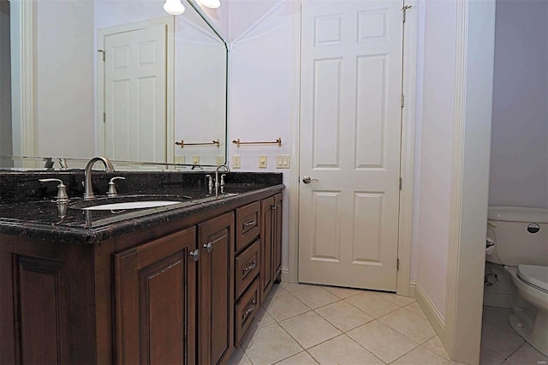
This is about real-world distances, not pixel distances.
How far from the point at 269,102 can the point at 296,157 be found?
20.6 inches

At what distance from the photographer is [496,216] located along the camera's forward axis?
1718mm

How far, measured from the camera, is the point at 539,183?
1892 mm

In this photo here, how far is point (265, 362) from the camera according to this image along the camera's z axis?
4.42 ft

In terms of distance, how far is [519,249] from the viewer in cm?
169

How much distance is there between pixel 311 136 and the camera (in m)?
2.25

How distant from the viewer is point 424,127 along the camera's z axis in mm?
1950

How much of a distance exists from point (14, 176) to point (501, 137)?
2.69m

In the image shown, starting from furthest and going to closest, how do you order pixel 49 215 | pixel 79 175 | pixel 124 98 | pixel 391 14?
pixel 391 14 > pixel 124 98 > pixel 79 175 > pixel 49 215

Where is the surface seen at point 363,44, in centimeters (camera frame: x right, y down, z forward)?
(70, -107, 213)

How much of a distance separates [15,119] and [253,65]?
1770mm

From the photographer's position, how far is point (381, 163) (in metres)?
2.13

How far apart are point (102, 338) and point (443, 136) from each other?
1805 mm

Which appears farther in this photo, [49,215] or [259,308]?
[259,308]

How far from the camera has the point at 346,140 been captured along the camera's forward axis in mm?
2189

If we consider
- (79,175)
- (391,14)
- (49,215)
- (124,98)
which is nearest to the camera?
(49,215)

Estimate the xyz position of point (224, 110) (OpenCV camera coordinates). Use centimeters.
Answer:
(-44, -64, 243)

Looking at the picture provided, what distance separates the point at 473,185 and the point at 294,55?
5.28 ft

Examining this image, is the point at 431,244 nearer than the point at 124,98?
No

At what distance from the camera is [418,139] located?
6.66 feet

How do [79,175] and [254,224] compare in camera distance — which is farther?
[254,224]

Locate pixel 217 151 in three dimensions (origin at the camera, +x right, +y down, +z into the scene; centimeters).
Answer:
(-50, -27, 240)

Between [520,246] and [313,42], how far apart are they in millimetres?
2016
